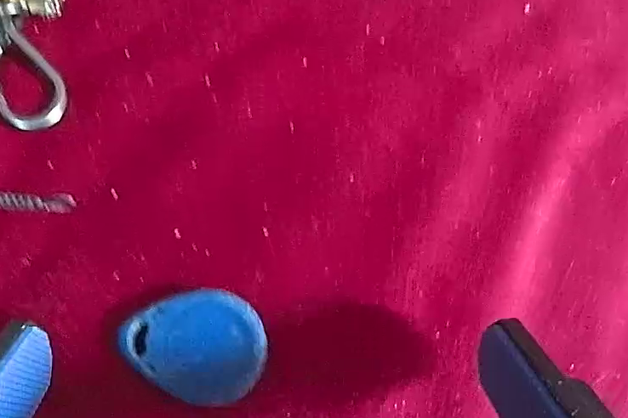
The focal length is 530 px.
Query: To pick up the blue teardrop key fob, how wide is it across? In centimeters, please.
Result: 3.1 centimeters
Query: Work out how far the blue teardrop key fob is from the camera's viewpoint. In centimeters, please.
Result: 11.8 centimeters
